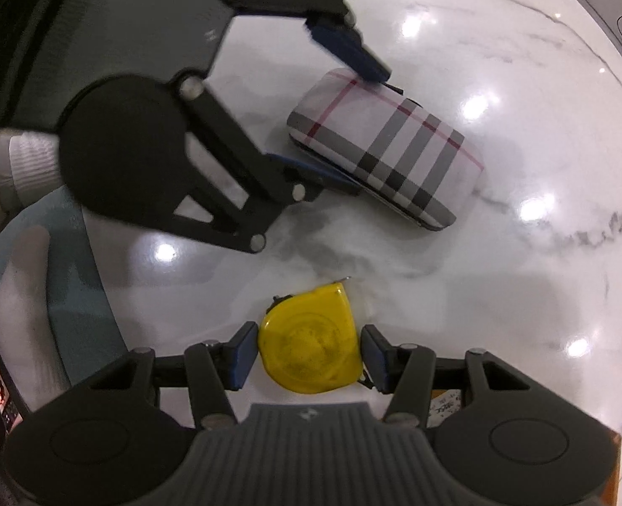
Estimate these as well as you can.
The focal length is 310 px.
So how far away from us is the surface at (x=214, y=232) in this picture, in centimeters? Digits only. 11.4
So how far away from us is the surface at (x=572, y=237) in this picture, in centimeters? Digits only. 15.7
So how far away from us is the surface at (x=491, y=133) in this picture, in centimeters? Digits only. 16.6
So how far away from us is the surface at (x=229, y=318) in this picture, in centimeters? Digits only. 16.5
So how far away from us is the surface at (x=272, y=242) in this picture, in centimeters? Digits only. 16.7
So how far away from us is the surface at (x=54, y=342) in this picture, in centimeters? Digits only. 16.7
